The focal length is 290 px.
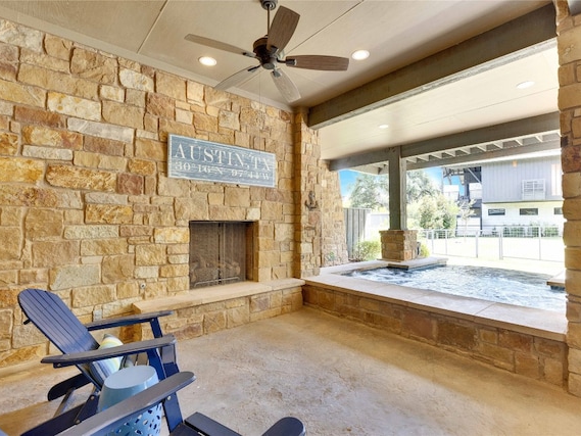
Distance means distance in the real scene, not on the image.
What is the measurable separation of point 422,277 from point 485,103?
3.03m

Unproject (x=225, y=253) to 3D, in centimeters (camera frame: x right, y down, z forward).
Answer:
(-89, 49, 397)

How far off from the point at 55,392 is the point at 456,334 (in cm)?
317

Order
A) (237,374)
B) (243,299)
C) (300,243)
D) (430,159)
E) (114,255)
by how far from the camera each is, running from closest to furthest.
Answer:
(237,374)
(114,255)
(243,299)
(300,243)
(430,159)

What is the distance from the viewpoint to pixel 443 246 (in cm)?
875

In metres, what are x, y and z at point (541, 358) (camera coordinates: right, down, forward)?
(1.92, 1.07, 2.15)

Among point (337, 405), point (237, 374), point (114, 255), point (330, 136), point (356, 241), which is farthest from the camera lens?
point (356, 241)

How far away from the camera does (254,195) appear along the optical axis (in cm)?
393

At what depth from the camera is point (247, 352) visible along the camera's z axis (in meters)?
2.76

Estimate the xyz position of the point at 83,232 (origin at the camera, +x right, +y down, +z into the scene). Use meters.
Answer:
(-1.92, 0.13, 2.73)

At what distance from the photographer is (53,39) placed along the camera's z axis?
8.59 ft

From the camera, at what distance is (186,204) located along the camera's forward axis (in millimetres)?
3337

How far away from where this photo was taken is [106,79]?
2877 mm

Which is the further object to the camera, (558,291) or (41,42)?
(558,291)

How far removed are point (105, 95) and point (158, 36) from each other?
78 cm

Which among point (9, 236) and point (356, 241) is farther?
point (356, 241)

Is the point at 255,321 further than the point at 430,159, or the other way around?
the point at 430,159

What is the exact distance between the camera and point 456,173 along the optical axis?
1461cm

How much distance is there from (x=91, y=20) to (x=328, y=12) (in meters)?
2.02

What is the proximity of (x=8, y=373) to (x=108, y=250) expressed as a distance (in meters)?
1.15

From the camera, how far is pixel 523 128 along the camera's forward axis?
4754 millimetres

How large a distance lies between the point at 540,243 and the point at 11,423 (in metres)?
9.83

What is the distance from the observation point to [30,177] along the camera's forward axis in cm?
250
